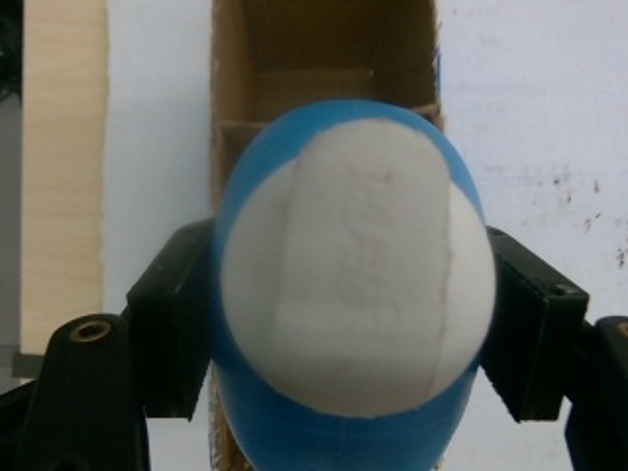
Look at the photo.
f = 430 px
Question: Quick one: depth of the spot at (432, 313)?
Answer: 6.7 centimeters

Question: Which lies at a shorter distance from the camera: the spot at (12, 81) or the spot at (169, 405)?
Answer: The spot at (169, 405)

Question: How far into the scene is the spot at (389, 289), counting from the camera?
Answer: 6.6 centimeters

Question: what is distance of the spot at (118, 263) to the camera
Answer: 35.5 centimeters

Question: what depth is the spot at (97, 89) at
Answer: 36.8 centimeters

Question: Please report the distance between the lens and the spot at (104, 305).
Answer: 35.5 centimeters

